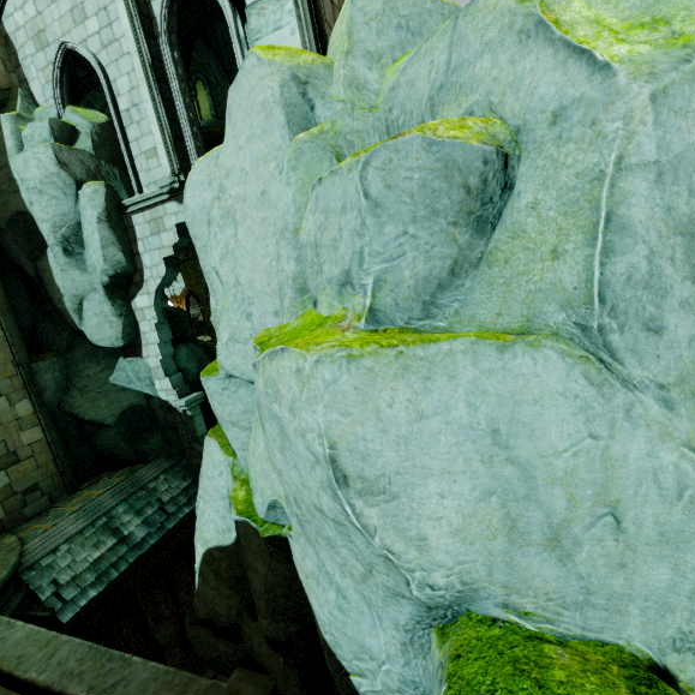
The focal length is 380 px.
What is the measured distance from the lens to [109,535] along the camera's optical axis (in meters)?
11.1

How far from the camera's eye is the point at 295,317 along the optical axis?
3780 millimetres

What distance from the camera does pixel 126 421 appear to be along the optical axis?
43.6 feet

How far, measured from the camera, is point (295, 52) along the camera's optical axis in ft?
13.1

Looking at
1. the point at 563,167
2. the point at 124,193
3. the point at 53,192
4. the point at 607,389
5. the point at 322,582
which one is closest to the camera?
the point at 607,389

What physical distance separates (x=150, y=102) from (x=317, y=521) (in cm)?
1178

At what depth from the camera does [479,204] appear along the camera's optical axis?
2.33 metres

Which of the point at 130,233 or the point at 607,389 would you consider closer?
the point at 607,389

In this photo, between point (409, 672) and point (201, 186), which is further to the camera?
point (201, 186)

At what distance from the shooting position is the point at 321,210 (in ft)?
9.68

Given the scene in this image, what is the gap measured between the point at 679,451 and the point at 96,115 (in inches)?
641

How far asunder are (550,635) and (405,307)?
1.98 metres

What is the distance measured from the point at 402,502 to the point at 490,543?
0.51m

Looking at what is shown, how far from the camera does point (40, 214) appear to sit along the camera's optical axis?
1128 cm

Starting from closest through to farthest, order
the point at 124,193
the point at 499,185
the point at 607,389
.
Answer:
the point at 607,389
the point at 499,185
the point at 124,193

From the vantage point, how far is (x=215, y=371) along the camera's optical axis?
5.20 metres

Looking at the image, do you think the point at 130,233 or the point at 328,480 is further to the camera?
the point at 130,233

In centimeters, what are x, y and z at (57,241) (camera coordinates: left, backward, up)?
(872, -1149, 316)

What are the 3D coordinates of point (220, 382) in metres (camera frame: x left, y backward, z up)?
(1.72, -5.16, -0.47)

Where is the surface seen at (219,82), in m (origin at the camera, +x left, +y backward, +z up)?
(7.43, -22.34, 15.29)

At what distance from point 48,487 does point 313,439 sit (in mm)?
13781

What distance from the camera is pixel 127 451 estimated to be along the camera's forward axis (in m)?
13.2

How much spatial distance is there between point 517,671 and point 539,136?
2.77 m
